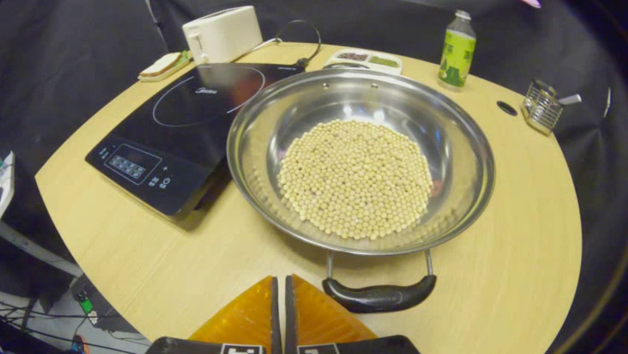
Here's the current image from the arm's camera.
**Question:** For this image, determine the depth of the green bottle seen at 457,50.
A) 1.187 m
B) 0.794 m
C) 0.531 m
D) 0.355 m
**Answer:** D

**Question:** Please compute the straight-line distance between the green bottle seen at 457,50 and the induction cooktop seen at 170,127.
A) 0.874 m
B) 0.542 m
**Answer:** B

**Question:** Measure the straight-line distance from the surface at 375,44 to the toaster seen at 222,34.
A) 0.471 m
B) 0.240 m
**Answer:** A

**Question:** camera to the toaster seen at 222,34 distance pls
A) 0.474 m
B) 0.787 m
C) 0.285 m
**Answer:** A

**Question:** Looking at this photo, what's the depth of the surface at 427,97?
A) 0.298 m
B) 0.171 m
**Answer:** A

